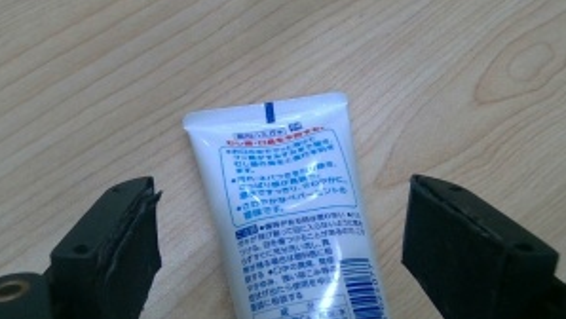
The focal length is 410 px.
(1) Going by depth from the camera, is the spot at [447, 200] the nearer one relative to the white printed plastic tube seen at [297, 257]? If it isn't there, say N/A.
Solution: yes
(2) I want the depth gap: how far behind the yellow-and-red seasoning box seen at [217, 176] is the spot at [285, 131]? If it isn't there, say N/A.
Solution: N/A
